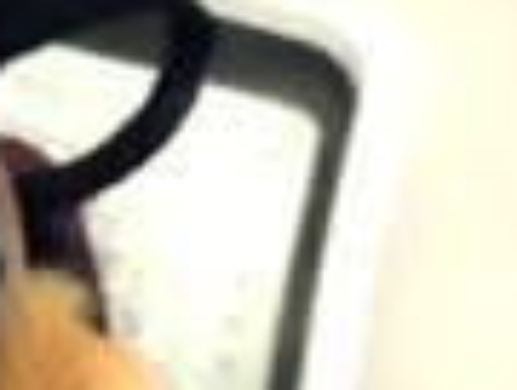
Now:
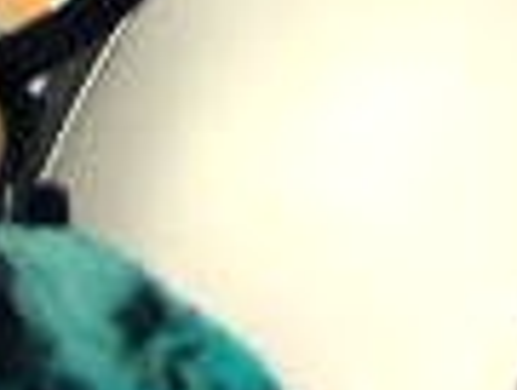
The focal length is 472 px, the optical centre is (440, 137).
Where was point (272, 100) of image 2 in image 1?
[476, 291]
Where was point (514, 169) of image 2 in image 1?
out of view
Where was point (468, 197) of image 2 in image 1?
out of view
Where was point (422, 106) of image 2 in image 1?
out of view
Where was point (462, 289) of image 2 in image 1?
out of view
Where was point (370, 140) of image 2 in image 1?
out of view
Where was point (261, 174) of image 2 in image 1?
[471, 378]
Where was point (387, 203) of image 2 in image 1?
out of view
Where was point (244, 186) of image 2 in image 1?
out of view
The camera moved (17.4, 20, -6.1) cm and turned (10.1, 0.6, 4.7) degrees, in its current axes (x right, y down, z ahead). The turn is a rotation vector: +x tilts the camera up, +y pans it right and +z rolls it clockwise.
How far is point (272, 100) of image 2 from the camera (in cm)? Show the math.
Match in image 1: (476, 291)
Lens distortion: too large to triangulate
Depth ≈ 37.4 cm
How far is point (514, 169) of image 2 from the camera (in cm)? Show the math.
Match in image 1: out of view, so can't triangulate
Depth ≈ 41.2 cm
